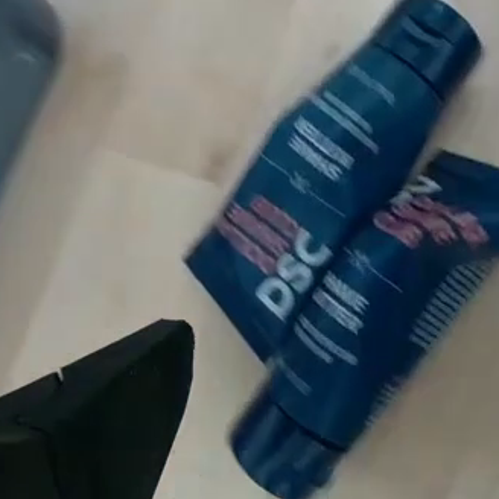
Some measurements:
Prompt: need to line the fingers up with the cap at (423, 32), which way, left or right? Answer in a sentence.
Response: The cap at (423, 32) is positioned to the gripper's right.

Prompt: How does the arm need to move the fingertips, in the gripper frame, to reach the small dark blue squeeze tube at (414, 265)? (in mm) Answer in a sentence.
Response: The move that takes the tool tip to the small dark blue squeeze tube at (414, 265), in its own frame, is 11 millimeters right, 11 millimeters up and 9 millimeters forward.

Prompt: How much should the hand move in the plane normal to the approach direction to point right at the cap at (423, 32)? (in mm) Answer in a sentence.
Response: The alignment correction needed for the cap at (423, 32) in the gripper frame is 14 millimeters right and 63 millimeters up.

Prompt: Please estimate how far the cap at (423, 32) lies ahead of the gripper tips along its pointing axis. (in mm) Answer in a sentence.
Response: The forward offset of the cap at (423, 32) from the gripper's fingertips along the tool axis is 36 millimeters.

